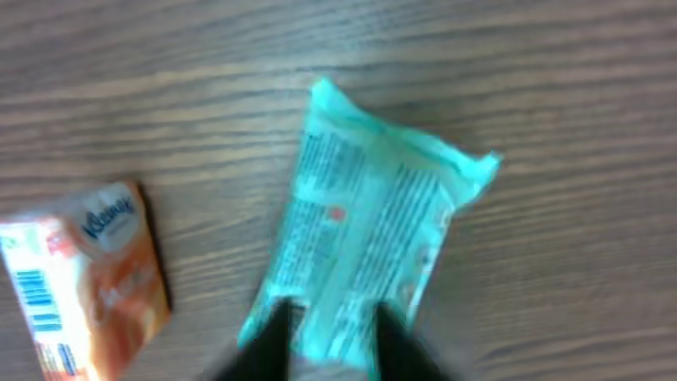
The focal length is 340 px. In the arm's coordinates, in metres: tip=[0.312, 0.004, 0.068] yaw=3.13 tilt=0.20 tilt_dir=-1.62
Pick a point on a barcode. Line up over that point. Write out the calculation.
Barcode: at (43, 316)
Where the gripper would land: (334, 225)
Error right in the picture ≈ -0.105 m
Error up in the picture ≈ -0.018 m
Picture right, in the arm's axes = (cos(yaw), sin(yaw)) = (cos(3.13), sin(3.13)) = (-1.000, 0.012)
Picture up, in the arm's axes = (-sin(yaw), cos(yaw)) = (-0.012, -1.000)
Move = error right * picture right + error up * picture up = -0.105 * (-1.000, 0.012) + (-0.018) * (-0.012, -1.000) = (0.105, 0.017) m
Target = tip + move = (0.312, 0.004) + (0.105, 0.017) = (0.417, 0.021) m
Distance to move = sqrt(0.105^2 + 0.017^2) = 0.106 m
Already lined up (within 0.02 m)? 0.106 >= 0.02, so no
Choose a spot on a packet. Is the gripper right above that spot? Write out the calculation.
Packet: at (76, 245)
Where the gripper would land: (334, 225)
Error right in the picture ≈ -0.092 m
Error up in the picture ≈ 0.008 m, after correcting for the viewing angle (in raw pixels, the point is below the landing spot)
Picture right, in the arm's axes = (cos(yaw), sin(yaw)) = (cos(3.13), sin(3.13)) = (-1.000, 0.012)
Picture up, in the arm's axes = (-sin(yaw), cos(yaw)) = (-0.012, -1.000)
Move = error right * picture right + error up * picture up = -0.092 * (-1.000, 0.012) + 0.008 * (-0.012, -1.000) = (0.092, -0.009) m
Target = tip + move = (0.312, 0.004) + (0.092, -0.009) = (0.404, -0.005) m
Distance to move = sqrt(0.092^2 + (-0.009)^2) = 0.092 m
Lined up (within 0.02 m)? 0.092 >= 0.02, so no
